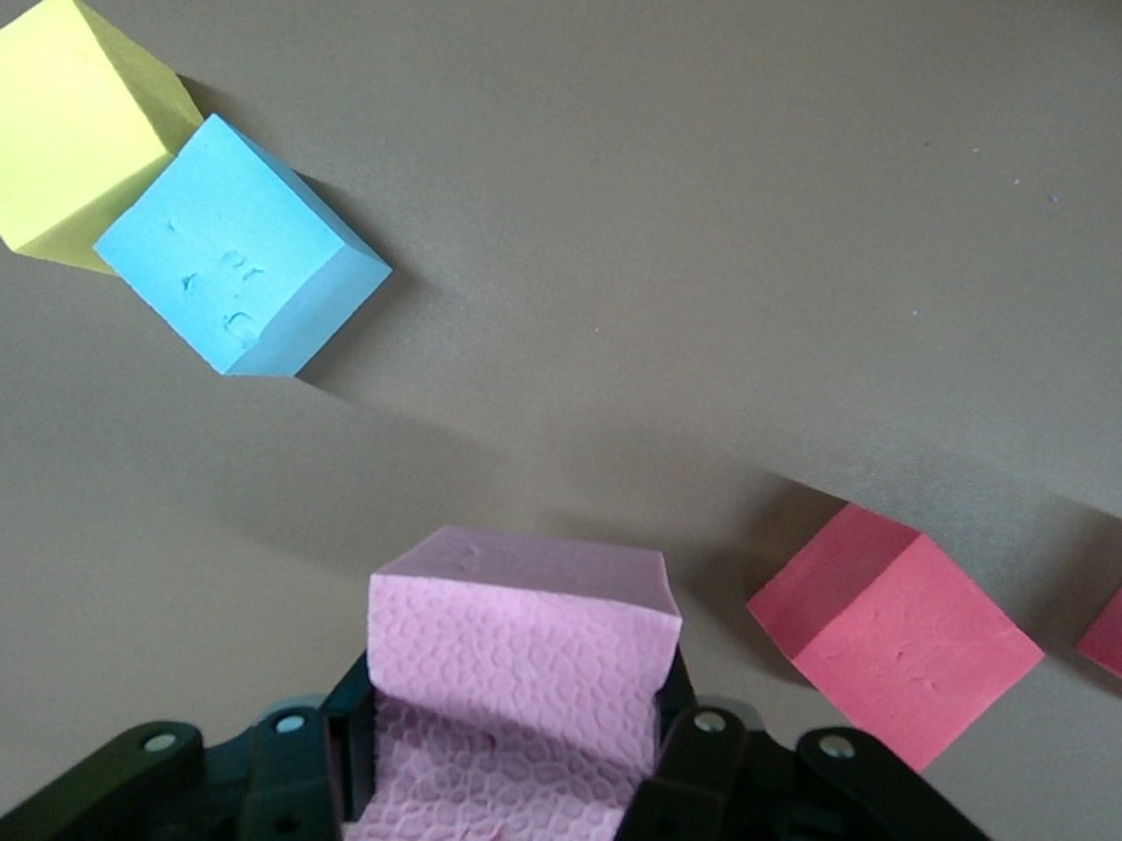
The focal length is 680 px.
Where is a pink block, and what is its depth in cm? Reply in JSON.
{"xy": [879, 617], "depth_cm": 22.3}
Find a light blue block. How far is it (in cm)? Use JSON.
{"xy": [232, 249], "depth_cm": 22.0}
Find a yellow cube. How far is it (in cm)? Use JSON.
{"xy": [99, 114], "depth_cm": 21.7}
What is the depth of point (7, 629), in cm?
29.2
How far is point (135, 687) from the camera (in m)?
0.29
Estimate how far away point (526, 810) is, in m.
0.12
